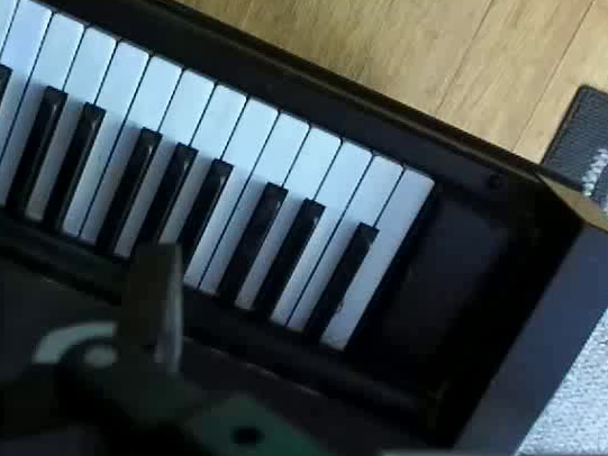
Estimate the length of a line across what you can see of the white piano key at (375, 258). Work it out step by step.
Physical size ≈ 14.3 cm
Edges: (328, 345), (421, 174)
Size in pixels = √((421 − 328)² + (345 − 174)²) = 195 px
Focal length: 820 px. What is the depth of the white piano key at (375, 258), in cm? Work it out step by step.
Distance from the camera = focal length × physical size ÷ size in pixels = 820 × 14.3 ÷ 195 = 60.1 cm
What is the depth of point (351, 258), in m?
0.58
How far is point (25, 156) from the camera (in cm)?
57.7
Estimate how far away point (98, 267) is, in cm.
58.2
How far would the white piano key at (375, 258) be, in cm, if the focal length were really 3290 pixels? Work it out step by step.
Distance from the camera = focal length × physical size ÷ size in pixels = 3290 × 14.3 ÷ 195 = 241.3 cm
